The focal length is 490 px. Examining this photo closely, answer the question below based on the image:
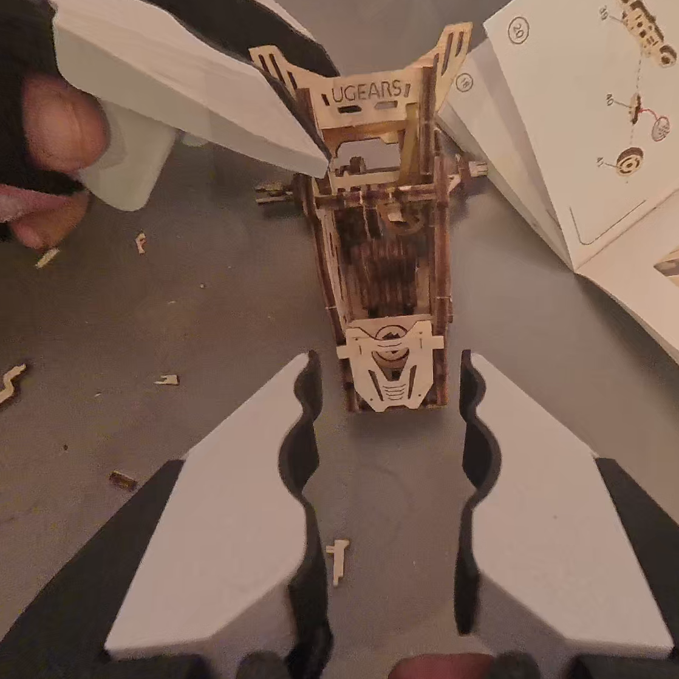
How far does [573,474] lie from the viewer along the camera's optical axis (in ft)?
0.269

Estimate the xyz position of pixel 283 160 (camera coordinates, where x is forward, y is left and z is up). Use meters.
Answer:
(0.143, 0.013, 0.046)

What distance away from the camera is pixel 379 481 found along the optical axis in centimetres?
17.9

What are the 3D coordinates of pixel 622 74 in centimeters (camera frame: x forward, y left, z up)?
(16.0, -9.2, 8.3)

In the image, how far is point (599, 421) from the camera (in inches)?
6.62

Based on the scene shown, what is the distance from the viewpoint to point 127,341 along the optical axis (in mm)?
215

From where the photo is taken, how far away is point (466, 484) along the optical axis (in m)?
0.172

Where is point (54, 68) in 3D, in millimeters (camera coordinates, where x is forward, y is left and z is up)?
(131, 64, 60)

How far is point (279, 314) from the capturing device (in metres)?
0.204

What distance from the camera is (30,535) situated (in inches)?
7.93

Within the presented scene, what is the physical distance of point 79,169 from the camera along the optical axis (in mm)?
156

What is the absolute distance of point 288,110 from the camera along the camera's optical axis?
140 mm
